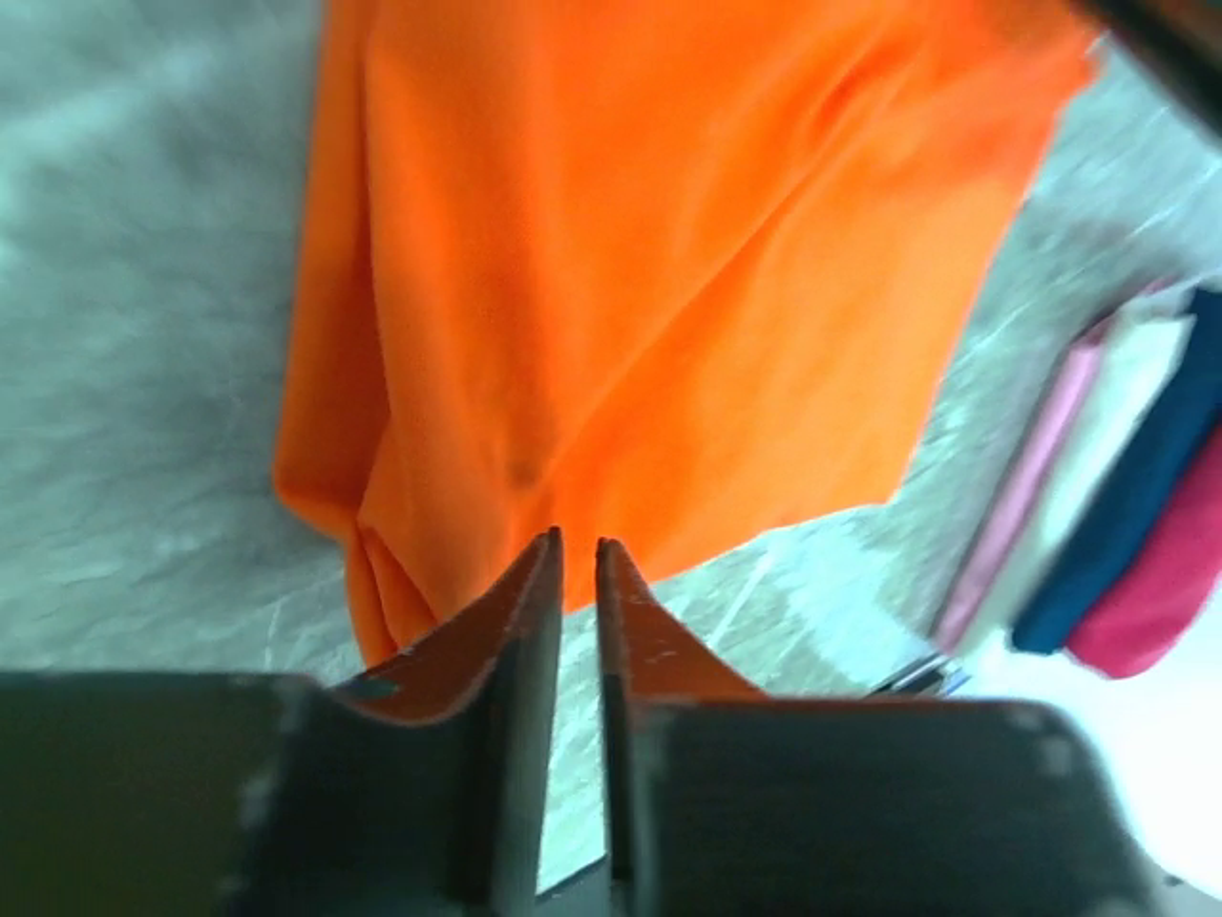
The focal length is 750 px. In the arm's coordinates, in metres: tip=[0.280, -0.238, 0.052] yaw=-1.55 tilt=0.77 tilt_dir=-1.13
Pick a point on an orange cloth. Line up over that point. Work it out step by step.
Orange cloth: at (642, 262)
Going straight down, the gripper lands at: (520, 505)
Offset right in the picture: about 0.026 m
Offset up in the picture: about 0.050 m
Picture right, in the arm's axes = (cos(yaw), sin(yaw)) = (cos(-1.55), sin(-1.55)) = (0.021, -1.000)
Picture up, in the arm's axes = (-sin(yaw), cos(yaw)) = (1.000, 0.021)
Move = offset right * picture right + offset up * picture up = 0.026 * (0.021, -1.000) + 0.050 * (1.000, 0.021) = (0.051, -0.025) m
Target = tip + move = (0.280, -0.238) + (0.051, -0.025) = (0.331, -0.263) m
Distance to move = sqrt(0.051^2 + (-0.025)^2) = 0.057 m
Lined up to begin with (within 0.02 m)? 0.057 >= 0.02, so no
